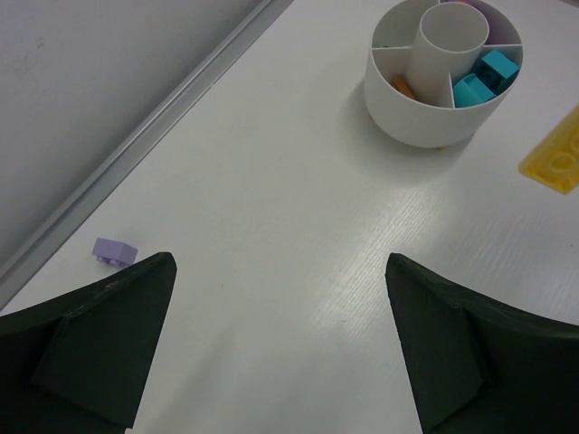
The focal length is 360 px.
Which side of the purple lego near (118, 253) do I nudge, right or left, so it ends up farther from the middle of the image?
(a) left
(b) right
b
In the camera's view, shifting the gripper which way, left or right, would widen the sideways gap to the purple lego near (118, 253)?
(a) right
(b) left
a
